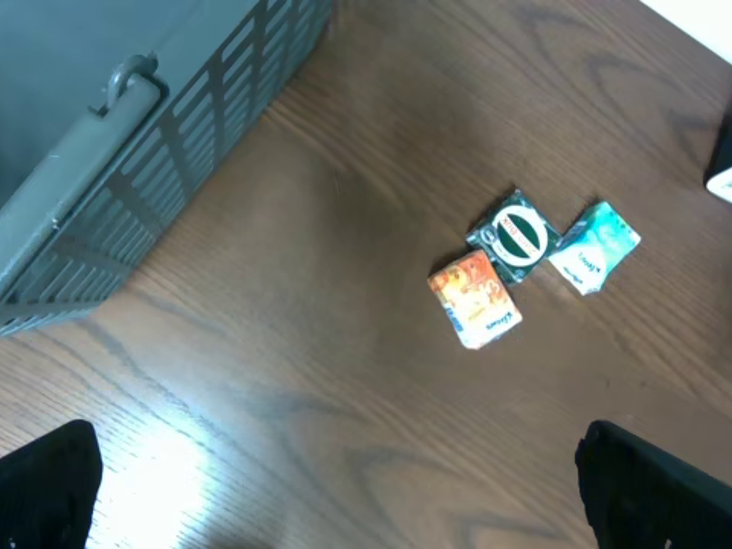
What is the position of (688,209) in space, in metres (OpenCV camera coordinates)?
(0.333, -0.067, 0.531)

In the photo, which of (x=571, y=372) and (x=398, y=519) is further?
(x=571, y=372)

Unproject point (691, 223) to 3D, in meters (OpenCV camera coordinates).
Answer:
(0.335, -0.053, 0.530)

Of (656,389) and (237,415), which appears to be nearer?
(237,415)

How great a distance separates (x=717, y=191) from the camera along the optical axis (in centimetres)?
53.3

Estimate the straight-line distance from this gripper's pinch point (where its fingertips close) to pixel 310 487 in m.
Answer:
0.357

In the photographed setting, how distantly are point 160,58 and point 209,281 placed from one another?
245 millimetres

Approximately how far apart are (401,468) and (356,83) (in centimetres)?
35.6

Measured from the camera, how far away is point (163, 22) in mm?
433

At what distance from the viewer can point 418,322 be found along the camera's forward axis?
1.492ft

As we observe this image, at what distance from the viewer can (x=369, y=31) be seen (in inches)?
18.88

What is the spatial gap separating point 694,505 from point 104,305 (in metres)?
0.421

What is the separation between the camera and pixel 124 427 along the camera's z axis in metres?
0.390

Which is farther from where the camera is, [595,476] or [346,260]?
[346,260]

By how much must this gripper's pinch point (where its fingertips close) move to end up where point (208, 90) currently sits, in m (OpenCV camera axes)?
(-0.072, -0.126, 0.149)

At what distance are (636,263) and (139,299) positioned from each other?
47.3 cm

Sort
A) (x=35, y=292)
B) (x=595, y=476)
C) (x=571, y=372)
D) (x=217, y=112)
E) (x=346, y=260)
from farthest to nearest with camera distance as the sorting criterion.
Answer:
1. (x=571, y=372)
2. (x=346, y=260)
3. (x=217, y=112)
4. (x=35, y=292)
5. (x=595, y=476)

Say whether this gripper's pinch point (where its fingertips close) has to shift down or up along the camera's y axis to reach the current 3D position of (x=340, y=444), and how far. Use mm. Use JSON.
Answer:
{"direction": "down", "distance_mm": 113}

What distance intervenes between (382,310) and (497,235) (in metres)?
0.125

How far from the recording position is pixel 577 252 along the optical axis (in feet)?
1.518

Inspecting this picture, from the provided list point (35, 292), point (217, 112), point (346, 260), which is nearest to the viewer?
point (35, 292)

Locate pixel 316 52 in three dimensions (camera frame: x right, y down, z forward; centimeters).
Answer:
(-4.7, -20.9, 46.4)

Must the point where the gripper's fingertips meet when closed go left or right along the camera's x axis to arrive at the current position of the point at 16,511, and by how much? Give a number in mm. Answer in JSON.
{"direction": "left", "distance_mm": 46}

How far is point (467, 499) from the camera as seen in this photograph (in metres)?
0.445

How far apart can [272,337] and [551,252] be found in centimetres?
27.1

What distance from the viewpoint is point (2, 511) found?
6.9 centimetres

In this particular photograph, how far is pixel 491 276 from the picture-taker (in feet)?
1.446
